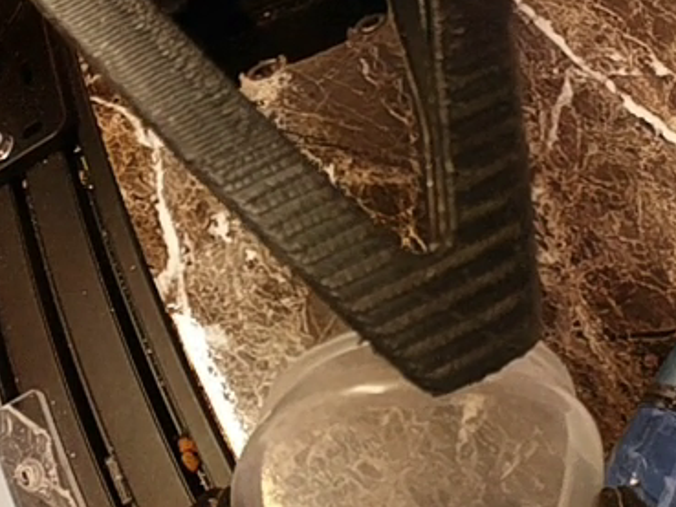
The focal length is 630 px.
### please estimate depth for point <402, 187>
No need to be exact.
Around 23 cm.

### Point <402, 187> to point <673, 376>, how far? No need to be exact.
Around 11 cm.

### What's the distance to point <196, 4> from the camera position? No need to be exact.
Around 9 cm.

